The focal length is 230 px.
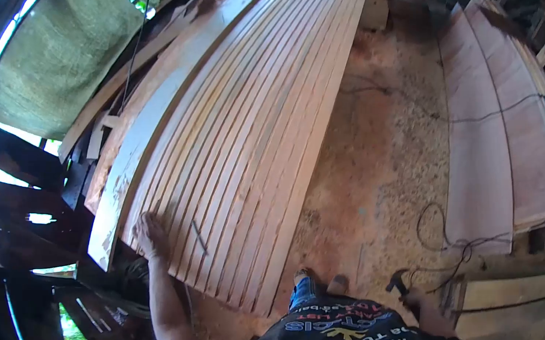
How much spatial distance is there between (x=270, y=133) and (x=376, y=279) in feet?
3.379

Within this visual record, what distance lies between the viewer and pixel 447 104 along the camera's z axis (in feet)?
4.382

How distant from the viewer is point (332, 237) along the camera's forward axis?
131.0 centimetres

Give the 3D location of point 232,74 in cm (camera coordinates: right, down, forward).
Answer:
(-14.4, -32.1, 71.0)

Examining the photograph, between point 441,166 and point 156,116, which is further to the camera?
point 441,166

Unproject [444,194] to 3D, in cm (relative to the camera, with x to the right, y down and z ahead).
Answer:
(108.4, 16.8, 113.3)

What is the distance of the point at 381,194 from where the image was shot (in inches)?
49.12

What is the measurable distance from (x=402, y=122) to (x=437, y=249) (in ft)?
2.991

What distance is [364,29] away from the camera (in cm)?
185.2

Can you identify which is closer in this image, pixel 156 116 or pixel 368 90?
pixel 156 116

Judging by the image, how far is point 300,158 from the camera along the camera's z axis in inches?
22.34

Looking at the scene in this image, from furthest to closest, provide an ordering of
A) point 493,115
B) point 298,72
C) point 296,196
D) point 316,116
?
1. point 493,115
2. point 298,72
3. point 316,116
4. point 296,196

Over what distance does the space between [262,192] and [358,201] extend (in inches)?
38.09

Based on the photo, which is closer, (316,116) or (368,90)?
(316,116)

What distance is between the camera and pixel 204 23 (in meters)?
0.853

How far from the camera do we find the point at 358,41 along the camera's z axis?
185.7 centimetres

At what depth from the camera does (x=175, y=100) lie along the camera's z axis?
70.8 centimetres

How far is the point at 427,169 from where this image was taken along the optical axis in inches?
47.81

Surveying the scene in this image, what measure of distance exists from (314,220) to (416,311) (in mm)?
926

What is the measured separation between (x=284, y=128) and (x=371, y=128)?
1095 mm

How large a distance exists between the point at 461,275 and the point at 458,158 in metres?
0.789

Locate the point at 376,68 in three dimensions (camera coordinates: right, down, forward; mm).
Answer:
(871, -893, 1657)

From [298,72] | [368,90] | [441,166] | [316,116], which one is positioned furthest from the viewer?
[368,90]
